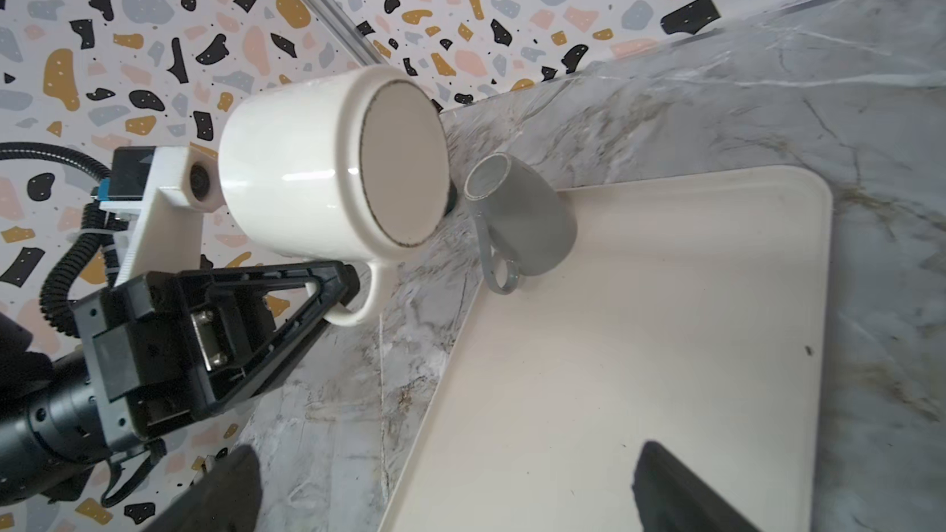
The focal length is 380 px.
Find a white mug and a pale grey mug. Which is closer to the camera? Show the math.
White mug: at (332, 160), depth ~ 14.2 cm
Pale grey mug: at (526, 224), depth ~ 34.3 cm
Compare the depths: 14.2 < 34.3
Closer to the camera: white mug
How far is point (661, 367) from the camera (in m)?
0.269
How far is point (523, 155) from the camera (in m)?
0.515
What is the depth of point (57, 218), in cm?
54.0
